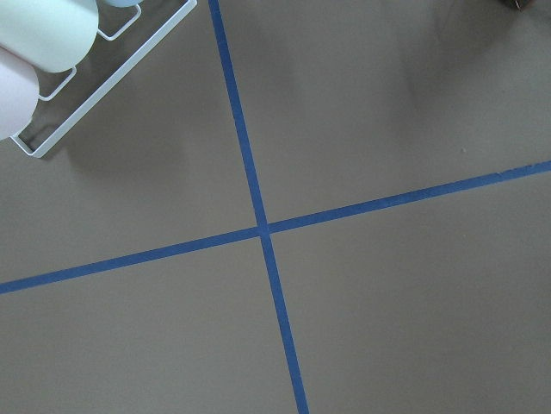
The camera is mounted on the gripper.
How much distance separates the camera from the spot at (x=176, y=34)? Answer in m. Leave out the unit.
0.398
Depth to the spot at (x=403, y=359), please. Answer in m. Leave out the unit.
0.377
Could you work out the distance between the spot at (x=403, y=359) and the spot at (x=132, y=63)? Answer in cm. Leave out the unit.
38.6
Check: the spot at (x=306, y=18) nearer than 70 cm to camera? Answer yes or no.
Yes.
